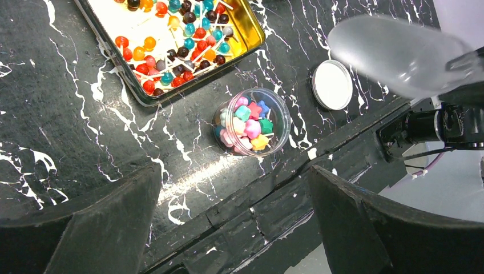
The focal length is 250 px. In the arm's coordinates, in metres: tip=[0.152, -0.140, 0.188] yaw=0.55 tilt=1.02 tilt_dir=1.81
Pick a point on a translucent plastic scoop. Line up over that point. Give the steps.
Translucent plastic scoop: at (420, 61)
Where the gripper would land: (172, 162)
Offset right in the picture ≈ 0.164 m
Offset up in the picture ≈ 0.087 m
Picture right, in the arm's axes = (cos(yaw), sin(yaw)) = (cos(0.55), sin(0.55)) = (0.853, 0.523)
Picture up, in the arm's axes = (-sin(yaw), cos(yaw)) = (-0.523, 0.853)
Move = offset right × picture right + offset up × picture up = 0.164 × (0.853, 0.523) + 0.087 × (-0.523, 0.853) = (0.094, 0.160) m
Goal = tip + move = (0.152, -0.140) + (0.094, 0.160) = (0.246, 0.020) m
Length of the move = √(0.094² + 0.160²) = 0.186 m
Lined up before the move (within 0.02 m)? 0.186 ≥ 0.02, so no
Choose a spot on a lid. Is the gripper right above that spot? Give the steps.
Lid: at (331, 79)
Where the gripper would land: (172, 162)
Offset right in the picture ≈ 0.265 m
Offset up in the picture ≈ 0.139 m
Picture right, in the arm's axes = (cos(yaw), sin(yaw)) = (cos(0.55), sin(0.55)) = (0.853, 0.523)
Picture up, in the arm's axes = (-sin(yaw), cos(yaw)) = (-0.523, 0.853)
Move = offset right × picture right + offset up × picture up = 0.265 × (0.853, 0.523) + 0.139 × (-0.523, 0.853) = (0.153, 0.257) m
Goal = tip + move = (0.152, -0.140) + (0.153, 0.257) = (0.305, 0.117) m
Length of the move = √(0.153² + 0.257²) = 0.299 m
Lined up (within 0.02 m)? 0.299 ≥ 0.02, so no
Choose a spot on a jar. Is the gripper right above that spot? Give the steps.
Jar: at (236, 129)
Where the gripper would land: (172, 162)
Offset right in the picture ≈ 0.065 m
Offset up in the picture ≈ 0.039 m
Picture right, in the arm's axes = (cos(yaw), sin(yaw)) = (cos(0.55), sin(0.55)) = (0.853, 0.523)
Picture up, in the arm's axes = (-sin(yaw), cos(yaw)) = (-0.523, 0.853)
Move = offset right × picture right + offset up × picture up = 0.065 × (0.853, 0.523) + 0.039 × (-0.523, 0.853) = (0.035, 0.067) m
Goal = tip + move = (0.152, -0.140) + (0.035, 0.067) = (0.187, -0.073) m
Length of the move = √(0.035² + 0.067²) = 0.076 m
Lined up (within 0.02 m)? 0.076 ≥ 0.02, so no
